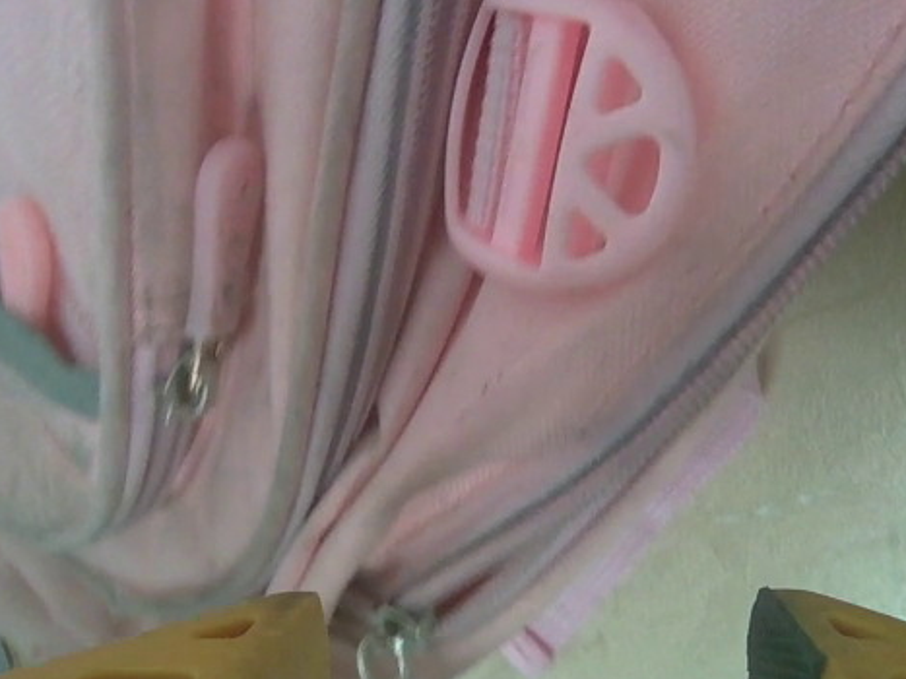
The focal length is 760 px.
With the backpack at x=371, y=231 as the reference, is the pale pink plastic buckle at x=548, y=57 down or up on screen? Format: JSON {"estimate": "up"}
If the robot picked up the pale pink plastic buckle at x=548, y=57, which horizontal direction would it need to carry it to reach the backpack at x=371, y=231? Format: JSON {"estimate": "left"}
